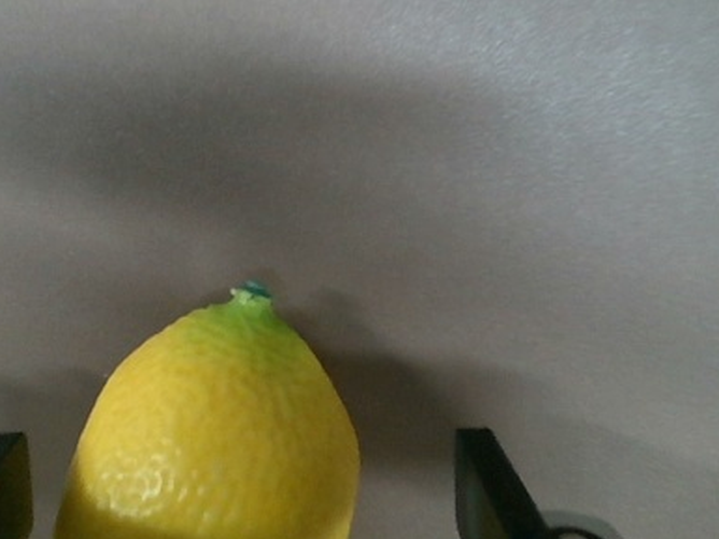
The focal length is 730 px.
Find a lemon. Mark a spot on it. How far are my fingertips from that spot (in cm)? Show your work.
Where the fingertips would meet: pixel (244, 441), depth ≈ 16.4 cm
Lemon: pixel (206, 510), depth ≈ 13.0 cm
Ahead = object depth − fingertip depth = 13.0 − 16.4 = -3.4 cm
Right of the fingertips ≈ -0.5 cm
Down from the fingertips ≈ 0.0 cm
Distance = √(ahead² + right² + down²) = √((-3.4)² + (-0.5)² + 0.0²) = 3.4 cm
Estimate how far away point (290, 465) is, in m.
0.138
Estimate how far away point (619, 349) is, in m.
0.163
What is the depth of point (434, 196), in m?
0.165
